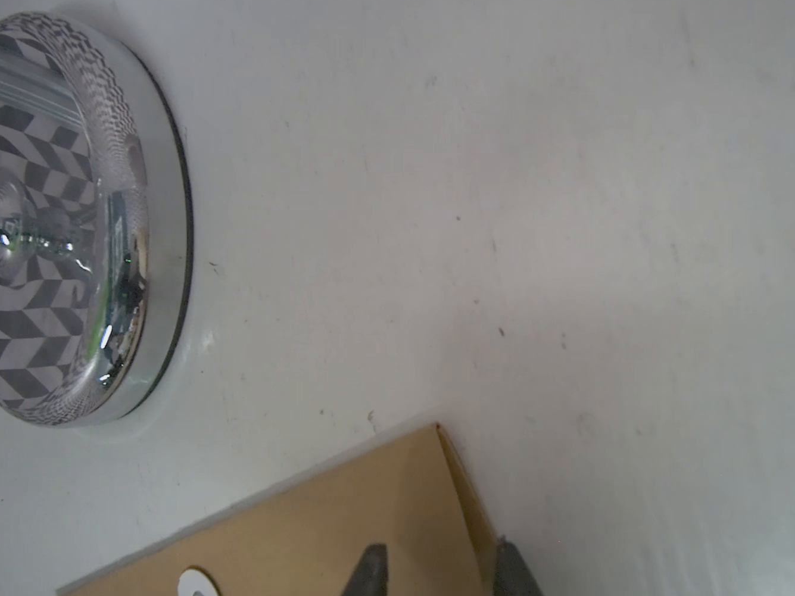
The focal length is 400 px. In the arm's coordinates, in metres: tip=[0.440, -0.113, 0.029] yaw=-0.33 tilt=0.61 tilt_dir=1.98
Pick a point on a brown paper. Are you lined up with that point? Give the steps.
Brown paper: at (276, 557)
Spot straight below the gripper: (442, 526)
Error right in the picture ~ -0.062 m
Error up in the picture ~ -0.025 m
Picture right, in the arm's axes = (cos(yaw), sin(yaw)) = (cos(-0.33), sin(-0.33)) = (0.946, -0.324)
Picture up, in the arm's axes = (-sin(yaw), cos(yaw)) = (0.324, 0.946)
Move = error right * picture right + error up * picture up = -0.062 * (0.946, -0.324) + (-0.025) * (0.324, 0.946) = (-0.067, -0.004) m
Target = tip + move = (0.440, -0.113) + (-0.067, -0.004) = (0.373, -0.117) m
Distance to move = sqrt((-0.067)**2 + (-0.004)**2) = 0.067 m
Lined up (within 0.02 m)? 0.067 >= 0.02, so no
